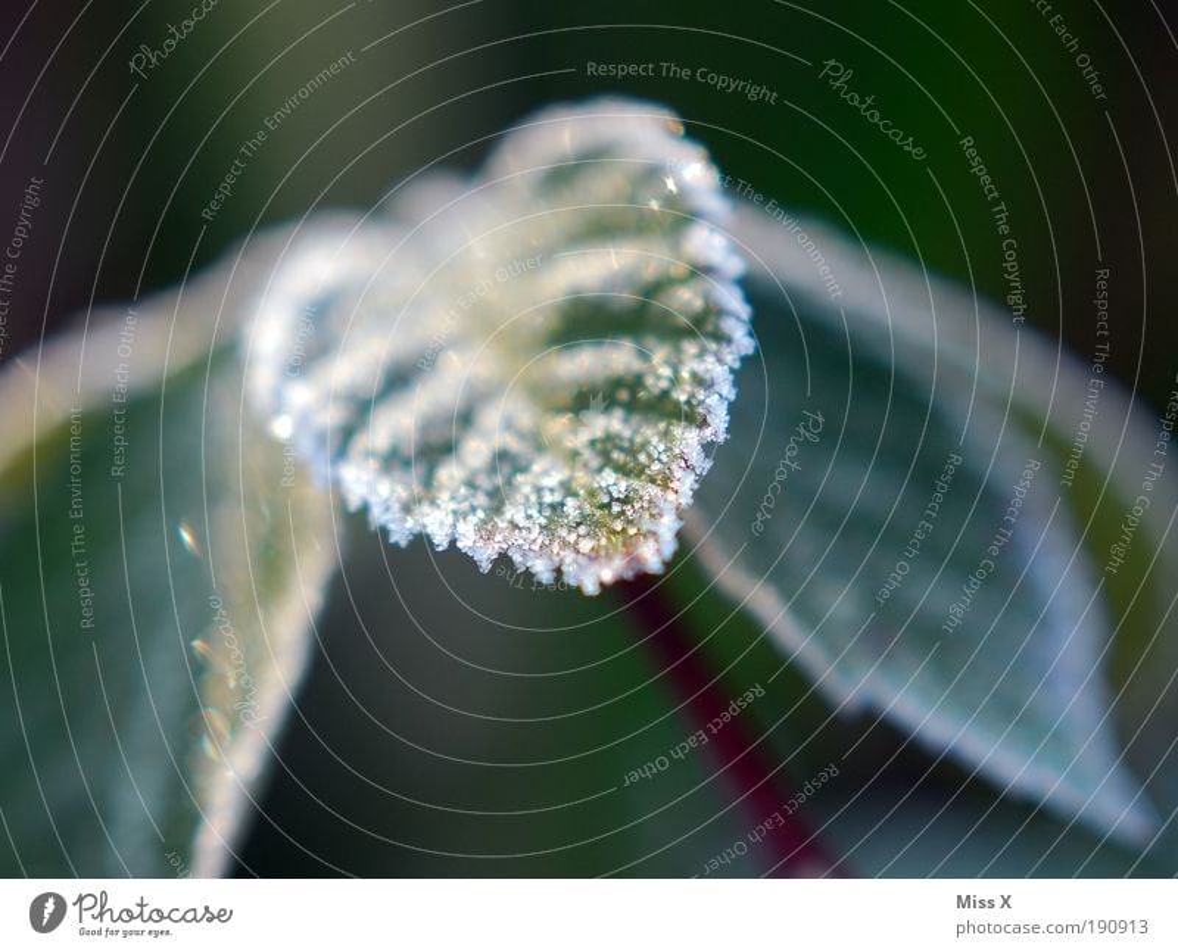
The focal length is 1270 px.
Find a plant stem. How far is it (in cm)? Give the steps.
Pixel: (726, 739)
Opposite edges: (635, 580), (809, 875)
Size in the image = sqrt((809 - 635)**2 + (875 - 580)**2) = 342 px
True size ~ 1.6 cm
Depth = focal length * true size / size in the image = 1270 * 1.6 / 342 = 5.9 cm
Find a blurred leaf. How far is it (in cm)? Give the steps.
Pixel: (918, 521)
Opposite edges: (745, 208), (1138, 844)
Size in the image = sqrt((1138 - 745)**2 + (844 - 208)**2) = 748 px
True size ~ 3.5 cm
Depth = focal length * true size / size in the image = 1270 * 3.5 / 748 = 5.9 cm
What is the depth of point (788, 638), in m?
0.059
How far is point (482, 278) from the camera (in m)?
0.058
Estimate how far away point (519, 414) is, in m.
0.058
